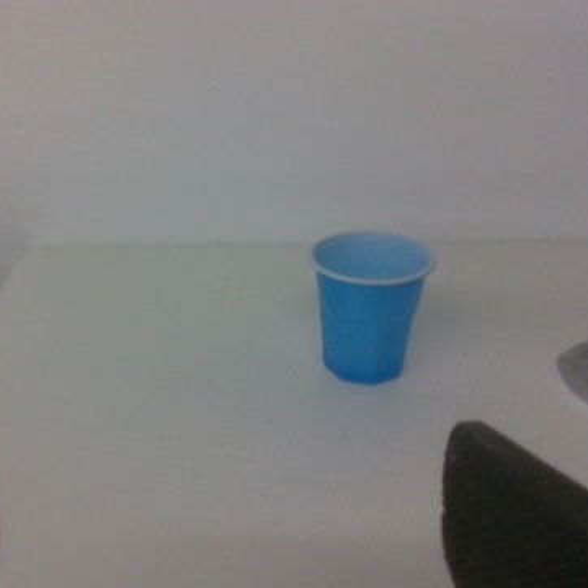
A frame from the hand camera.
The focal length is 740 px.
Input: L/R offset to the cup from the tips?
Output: right by 106 millimeters
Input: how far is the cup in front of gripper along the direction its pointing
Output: 322 millimeters
